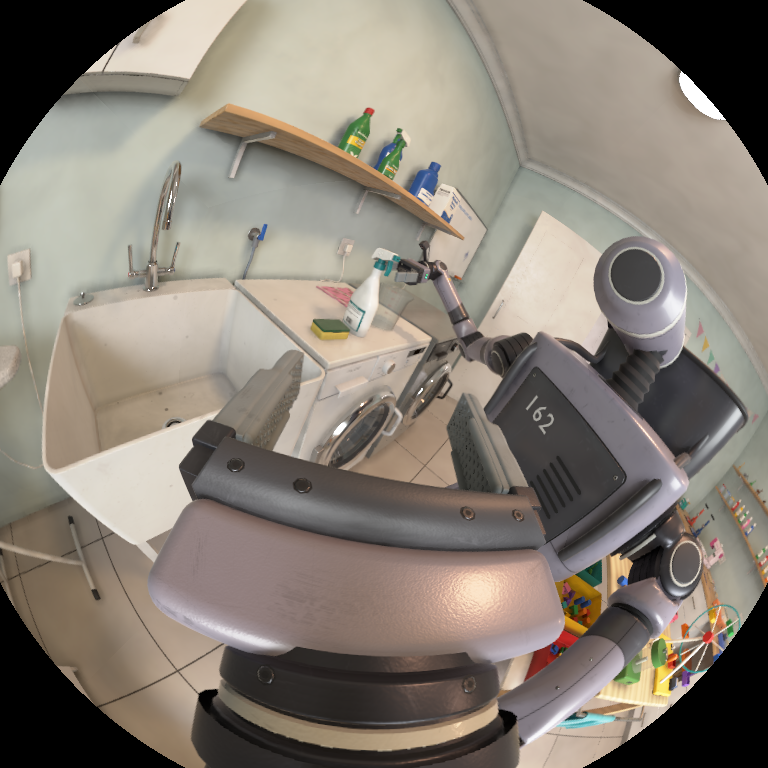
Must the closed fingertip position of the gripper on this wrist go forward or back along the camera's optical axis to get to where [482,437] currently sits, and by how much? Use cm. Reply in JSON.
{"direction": "back", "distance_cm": 3.9}

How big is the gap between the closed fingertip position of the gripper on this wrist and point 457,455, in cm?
5.7

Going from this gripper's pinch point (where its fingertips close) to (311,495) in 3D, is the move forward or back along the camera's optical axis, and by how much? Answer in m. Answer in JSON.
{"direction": "back", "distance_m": 0.098}

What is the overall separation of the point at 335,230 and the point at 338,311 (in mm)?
435

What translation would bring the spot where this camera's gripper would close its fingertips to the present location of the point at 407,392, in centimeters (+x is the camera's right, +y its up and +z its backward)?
(11.5, -3.6, -109.1)

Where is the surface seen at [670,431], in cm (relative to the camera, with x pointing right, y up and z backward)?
(46.7, -7.7, -23.2)

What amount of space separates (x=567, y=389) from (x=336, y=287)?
1029 millimetres

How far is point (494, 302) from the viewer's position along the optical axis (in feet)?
6.869

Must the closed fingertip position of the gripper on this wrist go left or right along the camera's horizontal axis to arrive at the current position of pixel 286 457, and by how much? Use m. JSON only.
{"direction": "left", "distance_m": 0.023}

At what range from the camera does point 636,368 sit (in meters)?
0.235

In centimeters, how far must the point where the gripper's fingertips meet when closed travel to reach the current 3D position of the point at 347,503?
10.0

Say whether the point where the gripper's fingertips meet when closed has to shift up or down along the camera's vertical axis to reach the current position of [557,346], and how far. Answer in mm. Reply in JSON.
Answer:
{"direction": "up", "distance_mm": 60}

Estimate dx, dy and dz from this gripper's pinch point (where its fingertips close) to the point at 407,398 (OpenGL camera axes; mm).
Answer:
(120, -67, -1146)

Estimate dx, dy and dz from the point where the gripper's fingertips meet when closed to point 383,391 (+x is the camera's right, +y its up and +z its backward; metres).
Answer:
(0.001, -0.022, -0.789)

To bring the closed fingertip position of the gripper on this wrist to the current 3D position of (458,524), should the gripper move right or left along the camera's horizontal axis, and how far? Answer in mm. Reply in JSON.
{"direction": "right", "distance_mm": 21}

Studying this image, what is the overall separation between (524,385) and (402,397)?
911 mm

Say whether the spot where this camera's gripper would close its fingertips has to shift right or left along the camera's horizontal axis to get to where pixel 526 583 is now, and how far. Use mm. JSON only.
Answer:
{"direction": "right", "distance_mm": 36}

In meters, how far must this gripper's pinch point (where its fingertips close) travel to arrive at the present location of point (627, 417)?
0.282

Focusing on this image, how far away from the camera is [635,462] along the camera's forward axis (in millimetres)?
177

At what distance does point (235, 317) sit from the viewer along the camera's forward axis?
71.6 centimetres
